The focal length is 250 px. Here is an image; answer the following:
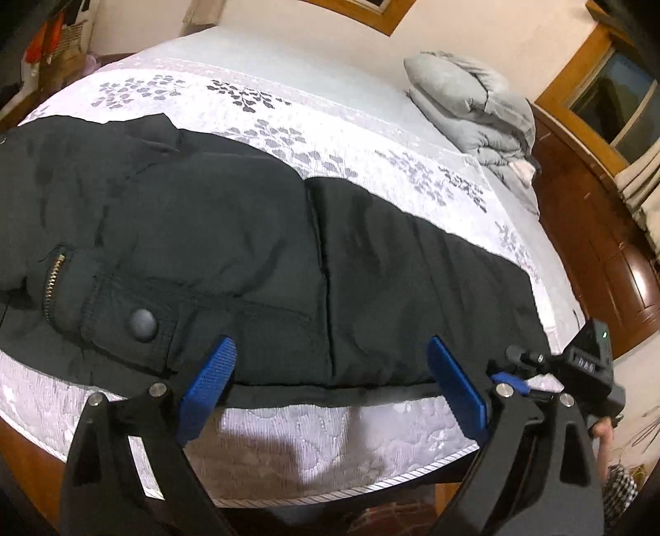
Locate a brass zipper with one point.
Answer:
(53, 285)

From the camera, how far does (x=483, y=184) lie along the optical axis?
2.372ft

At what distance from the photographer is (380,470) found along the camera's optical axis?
15.9cm

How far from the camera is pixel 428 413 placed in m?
0.202

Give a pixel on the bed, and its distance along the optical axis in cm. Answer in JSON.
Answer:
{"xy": [330, 445], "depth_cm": 15.3}

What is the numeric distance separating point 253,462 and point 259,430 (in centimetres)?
2.4

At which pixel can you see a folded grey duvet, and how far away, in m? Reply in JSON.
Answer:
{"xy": [474, 103], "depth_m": 0.782}

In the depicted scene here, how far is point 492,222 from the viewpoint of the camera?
0.562 metres

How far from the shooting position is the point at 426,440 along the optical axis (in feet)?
0.617

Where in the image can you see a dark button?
[142, 325]

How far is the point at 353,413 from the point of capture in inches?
6.85

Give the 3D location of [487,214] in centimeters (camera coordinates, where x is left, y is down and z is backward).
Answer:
(-42.0, -15.5, -58.2)

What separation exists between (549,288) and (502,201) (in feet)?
1.224

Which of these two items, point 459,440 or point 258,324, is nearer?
point 258,324

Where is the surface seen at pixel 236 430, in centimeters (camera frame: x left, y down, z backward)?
(6.2, 10.2, -13.1)

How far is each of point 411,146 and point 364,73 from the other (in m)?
0.948

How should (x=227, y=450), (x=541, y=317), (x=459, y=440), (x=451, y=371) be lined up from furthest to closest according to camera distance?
(x=541, y=317), (x=459, y=440), (x=227, y=450), (x=451, y=371)

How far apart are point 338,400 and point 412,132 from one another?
2.730ft

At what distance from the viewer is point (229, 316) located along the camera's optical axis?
0.154 meters

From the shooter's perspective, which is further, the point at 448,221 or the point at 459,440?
the point at 448,221

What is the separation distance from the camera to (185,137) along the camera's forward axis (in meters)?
0.199
